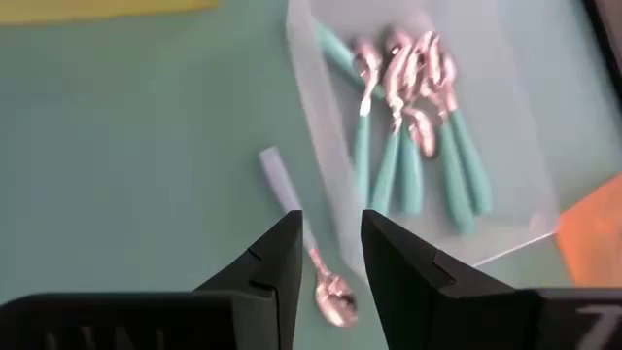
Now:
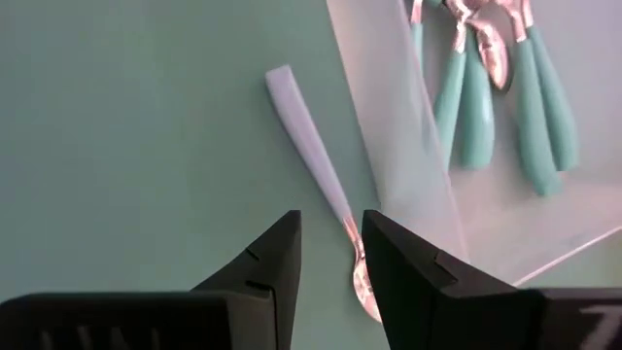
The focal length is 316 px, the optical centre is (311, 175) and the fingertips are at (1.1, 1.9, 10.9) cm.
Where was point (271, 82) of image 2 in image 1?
[262, 157]
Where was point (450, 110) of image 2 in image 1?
[389, 171]
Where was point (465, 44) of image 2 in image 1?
[399, 126]
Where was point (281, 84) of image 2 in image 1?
[269, 158]
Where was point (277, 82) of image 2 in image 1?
[266, 156]
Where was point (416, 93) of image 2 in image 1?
[363, 161]
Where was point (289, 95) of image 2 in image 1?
[273, 165]
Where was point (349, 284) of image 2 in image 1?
[315, 300]
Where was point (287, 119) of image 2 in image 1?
[271, 180]
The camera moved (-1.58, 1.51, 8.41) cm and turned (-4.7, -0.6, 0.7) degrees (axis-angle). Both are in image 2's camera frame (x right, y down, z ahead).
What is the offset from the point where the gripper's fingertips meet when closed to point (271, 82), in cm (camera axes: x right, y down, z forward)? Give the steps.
Same point in image 1: (262, 157)
Lens distortion: small
Corrected for the turn = (262, 157) rotated by (4.7, 0.6, -0.7) degrees = (265, 131)
Disparity in y = 131 - 82 = 49 px
Pixels from centre = 131 - 175 = -44 px
Depth = (focal length * move down - pixels from centre * move ahead) / disparity = (316 * 1.51 - (-44) * 8.41) / 49 = (477.16 - (-370.04)) / 49 = 847.2 / 49 = 17.3 cm
Right of the camera = (x - centre x) * depth / focal length = (271 - 311) * 17.3 / 316 = -2.2 cm
Down from the camera = (y - centre y) * depth / focal length = (82 - 175) * 17.3 / 316 = -5.1 cm
From the fingertips = (right, down, depth) - fingertips = (-2.2, -5.1, 17.3) - (1.1, 1.9, 10.9) = (-3.3, -7.0, 6.4) cm
Between the fingers? no
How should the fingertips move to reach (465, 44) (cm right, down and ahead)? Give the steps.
Same point in image 1: (399, 126)
Lens distortion: small
Corrected for the turn = (399, 126) rotated by (4.7, 0.6, -0.7) degrees = (403, 98)
Disparity in x = 403 - 465 = -62 px
Pixels from centre = 403 - 311 = 92 px
Depth = (focal length * move right - pixels from centre * move ahead) / disparity = (316 * (-1.58) - 92 * 8.41) / (-62) = (-499.28 - 773.72) / (-62) = -1273 / (-62) = 20.5 cm
Right of the camera = (x - centre x) * depth / focal length = (465 - 311) * 20.5 / 316 = 10.0 cm
Down from the camera = (y - centre y) * depth / focal length = (44 - 175) * 20.5 / 316 = -8.5 cm
From the fingertips = (right, down, depth) - fingertips = (10.0, -8.5, 20.5) - (1.1, 1.9, 10.9) = (8.9, -10.4, 9.6) cm
Between the fingers? no
